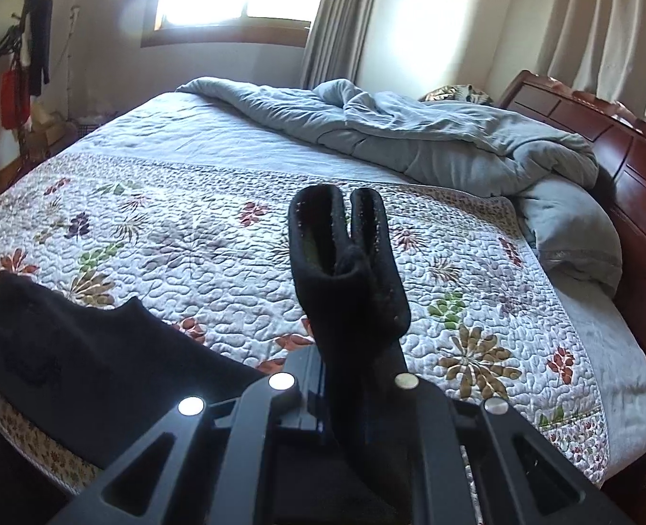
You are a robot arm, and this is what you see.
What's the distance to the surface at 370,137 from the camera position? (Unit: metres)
0.871
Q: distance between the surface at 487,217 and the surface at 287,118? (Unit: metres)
0.792
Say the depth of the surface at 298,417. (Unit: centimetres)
7.1
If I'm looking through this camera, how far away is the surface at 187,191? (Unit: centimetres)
62.2
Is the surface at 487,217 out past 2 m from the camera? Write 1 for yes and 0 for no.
0
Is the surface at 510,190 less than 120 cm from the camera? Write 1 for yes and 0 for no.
1
